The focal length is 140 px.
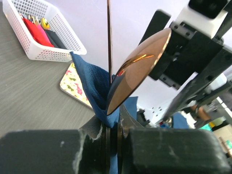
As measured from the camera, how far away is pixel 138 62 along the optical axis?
8.0 centimetres

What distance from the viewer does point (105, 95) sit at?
110mm

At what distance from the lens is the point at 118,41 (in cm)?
76.5

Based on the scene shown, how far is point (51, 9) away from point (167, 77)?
29.18 inches

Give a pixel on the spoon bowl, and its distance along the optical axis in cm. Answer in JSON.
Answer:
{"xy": [139, 69], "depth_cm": 7.7}

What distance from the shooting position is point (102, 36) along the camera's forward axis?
76.5 centimetres

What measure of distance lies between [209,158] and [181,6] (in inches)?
30.74

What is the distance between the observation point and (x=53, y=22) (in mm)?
734

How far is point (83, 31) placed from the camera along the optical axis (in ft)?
2.52

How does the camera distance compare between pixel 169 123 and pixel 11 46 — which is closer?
pixel 11 46

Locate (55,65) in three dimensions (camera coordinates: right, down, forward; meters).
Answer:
(-0.265, -0.096, 0.616)

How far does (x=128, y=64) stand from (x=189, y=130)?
0.190ft

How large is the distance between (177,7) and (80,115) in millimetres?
645

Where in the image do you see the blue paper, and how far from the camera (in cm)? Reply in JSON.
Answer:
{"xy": [96, 85], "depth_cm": 10.7}

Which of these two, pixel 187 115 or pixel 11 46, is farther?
pixel 187 115

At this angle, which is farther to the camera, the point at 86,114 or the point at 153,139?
the point at 86,114

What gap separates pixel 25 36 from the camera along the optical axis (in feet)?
1.61

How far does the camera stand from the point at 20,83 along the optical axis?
44.8 cm

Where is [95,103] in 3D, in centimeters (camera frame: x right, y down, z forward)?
(-1.4, 1.0, 9.7)
